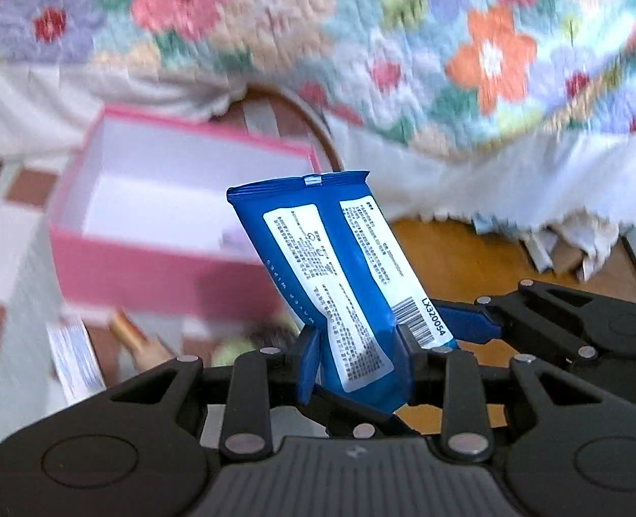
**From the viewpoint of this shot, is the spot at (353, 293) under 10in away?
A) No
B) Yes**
B) Yes

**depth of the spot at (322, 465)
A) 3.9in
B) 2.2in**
B) 2.2in

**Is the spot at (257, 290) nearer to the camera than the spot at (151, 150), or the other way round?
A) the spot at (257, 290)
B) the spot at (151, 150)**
A) the spot at (257, 290)

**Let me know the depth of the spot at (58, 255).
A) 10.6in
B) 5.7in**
A) 10.6in

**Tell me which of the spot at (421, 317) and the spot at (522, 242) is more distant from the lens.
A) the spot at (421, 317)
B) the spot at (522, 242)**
B) the spot at (522, 242)

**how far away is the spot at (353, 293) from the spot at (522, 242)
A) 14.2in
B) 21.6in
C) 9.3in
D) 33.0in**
D) 33.0in

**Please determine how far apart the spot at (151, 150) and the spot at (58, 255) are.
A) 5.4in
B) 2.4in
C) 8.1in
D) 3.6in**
C) 8.1in

